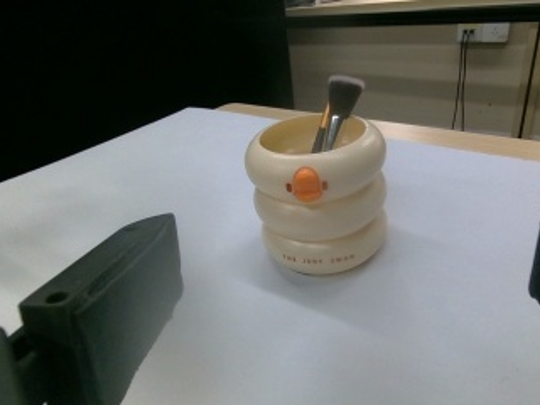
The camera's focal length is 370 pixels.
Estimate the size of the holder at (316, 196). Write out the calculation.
Physical span ≈ 12.8 cm
Edges: (315, 115), (315, 274)
Span in the image = 274 - 115 = 159 px
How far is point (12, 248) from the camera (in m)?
0.358
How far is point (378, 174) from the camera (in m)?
0.262
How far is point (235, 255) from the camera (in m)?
0.312
